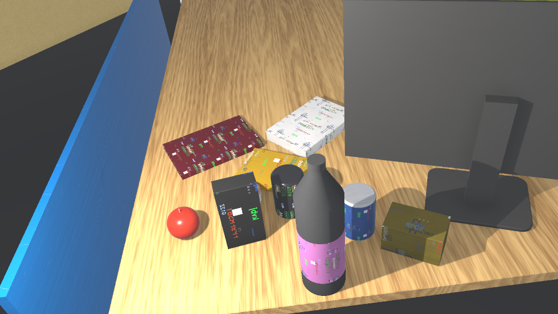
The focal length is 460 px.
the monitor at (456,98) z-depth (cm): 91
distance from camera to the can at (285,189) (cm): 100
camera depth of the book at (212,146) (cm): 129
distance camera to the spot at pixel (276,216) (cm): 108
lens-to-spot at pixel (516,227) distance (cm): 97
